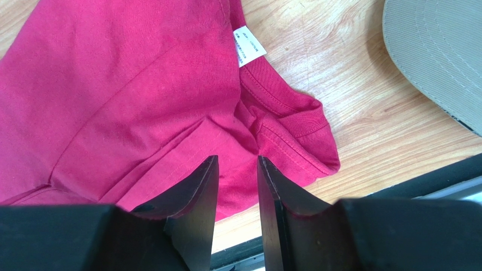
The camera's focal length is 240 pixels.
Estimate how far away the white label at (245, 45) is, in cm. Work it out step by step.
Real span ≈ 2.4 cm
Opposite edges: (237, 29), (253, 59)
Span in pixels = sqrt((253 - 237)^2 + (59 - 29)^2) = 34 px
Distance = focal length * real span / span in pixels = 240 * 2.4 / 34 = 16.9 cm
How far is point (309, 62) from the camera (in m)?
0.192
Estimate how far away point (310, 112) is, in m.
0.188
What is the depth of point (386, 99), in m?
0.198
